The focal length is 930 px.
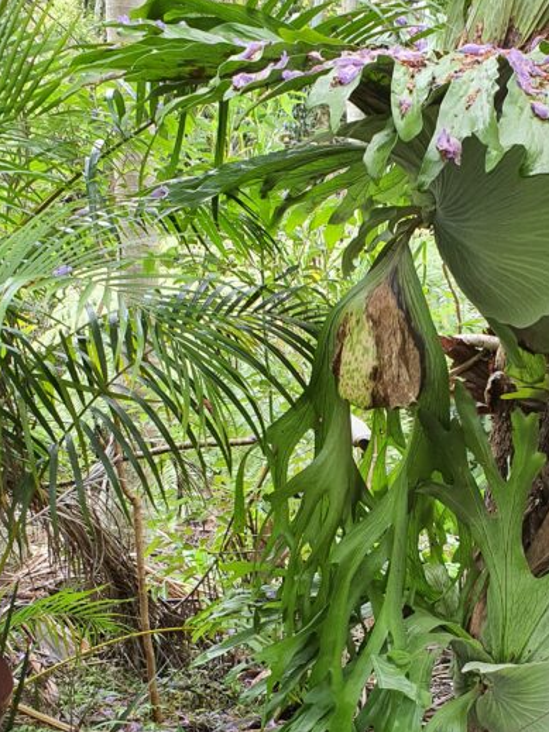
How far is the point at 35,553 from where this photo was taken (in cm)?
305

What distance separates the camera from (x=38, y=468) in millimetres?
1492

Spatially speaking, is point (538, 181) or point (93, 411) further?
point (93, 411)

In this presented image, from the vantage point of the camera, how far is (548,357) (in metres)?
1.40

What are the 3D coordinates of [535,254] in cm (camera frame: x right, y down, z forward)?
(31, -13, 108)

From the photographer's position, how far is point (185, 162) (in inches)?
72.7

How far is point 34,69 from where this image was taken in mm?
1570

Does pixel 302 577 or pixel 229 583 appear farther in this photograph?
pixel 229 583

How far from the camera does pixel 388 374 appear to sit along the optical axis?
118 centimetres

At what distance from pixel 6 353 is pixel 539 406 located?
0.83 m

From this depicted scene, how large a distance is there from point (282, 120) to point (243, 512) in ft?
7.05

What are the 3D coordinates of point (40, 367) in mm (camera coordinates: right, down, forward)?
(-343, 6, 1427)

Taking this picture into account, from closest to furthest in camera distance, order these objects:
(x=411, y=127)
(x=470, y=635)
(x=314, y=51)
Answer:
(x=411, y=127), (x=314, y=51), (x=470, y=635)

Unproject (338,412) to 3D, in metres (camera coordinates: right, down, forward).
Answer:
(0.09, 0.07, 1.36)

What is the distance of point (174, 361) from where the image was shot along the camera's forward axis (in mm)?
1411

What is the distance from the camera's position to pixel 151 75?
129 cm

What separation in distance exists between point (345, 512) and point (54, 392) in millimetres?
529

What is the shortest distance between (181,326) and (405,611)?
0.57 m

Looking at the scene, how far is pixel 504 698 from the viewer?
1225 millimetres

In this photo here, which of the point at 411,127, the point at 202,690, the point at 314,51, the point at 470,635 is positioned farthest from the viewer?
the point at 202,690

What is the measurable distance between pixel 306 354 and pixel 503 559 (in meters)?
0.53

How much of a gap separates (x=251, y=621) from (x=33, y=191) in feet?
2.82
